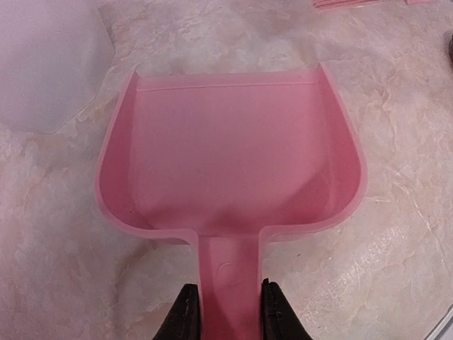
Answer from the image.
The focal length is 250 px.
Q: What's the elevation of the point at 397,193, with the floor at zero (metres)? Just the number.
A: 0.000
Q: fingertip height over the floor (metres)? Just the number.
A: 0.091
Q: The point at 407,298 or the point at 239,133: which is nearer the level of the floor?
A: point at 407,298
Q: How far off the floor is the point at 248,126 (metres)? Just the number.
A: 0.048
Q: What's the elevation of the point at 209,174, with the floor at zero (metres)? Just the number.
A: 0.050
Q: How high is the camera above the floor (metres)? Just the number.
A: 0.195
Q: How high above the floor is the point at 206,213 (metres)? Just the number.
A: 0.052
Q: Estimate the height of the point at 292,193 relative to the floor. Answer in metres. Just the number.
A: 0.051
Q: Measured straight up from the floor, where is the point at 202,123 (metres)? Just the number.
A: 0.047
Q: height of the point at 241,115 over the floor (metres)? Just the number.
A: 0.047
